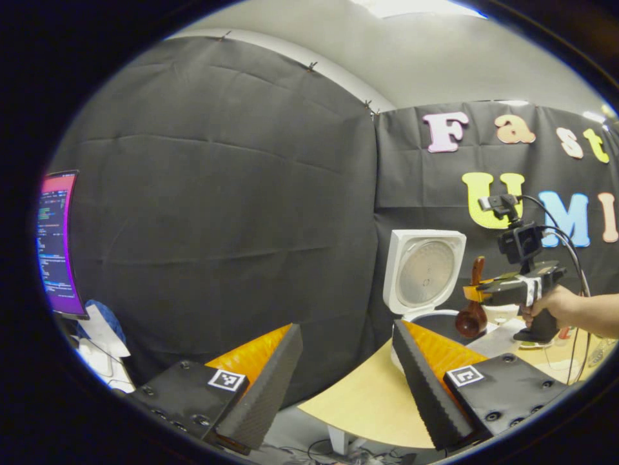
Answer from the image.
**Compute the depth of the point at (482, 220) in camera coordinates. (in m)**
0.754 m.

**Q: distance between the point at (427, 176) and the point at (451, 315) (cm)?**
87.6 cm.

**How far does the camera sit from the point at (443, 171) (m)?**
0.925 m.

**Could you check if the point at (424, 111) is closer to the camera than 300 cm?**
Yes.

